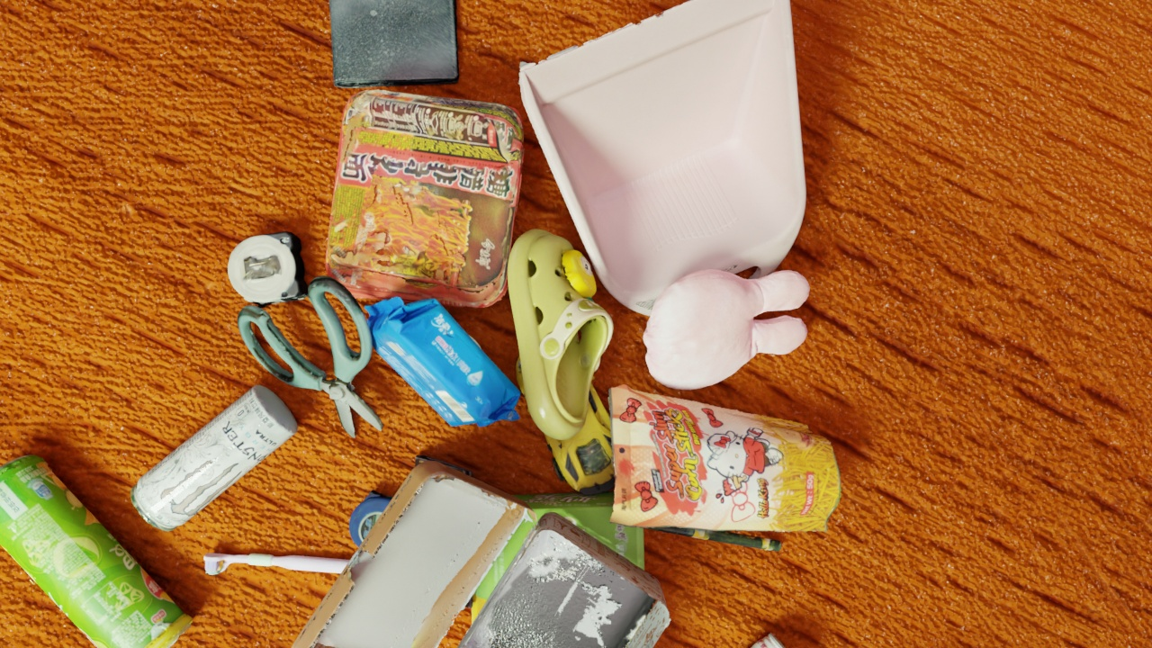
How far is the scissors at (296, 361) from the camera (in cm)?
74.3
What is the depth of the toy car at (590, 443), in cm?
77.7
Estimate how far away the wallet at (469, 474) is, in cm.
75.1
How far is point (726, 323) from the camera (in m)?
0.738
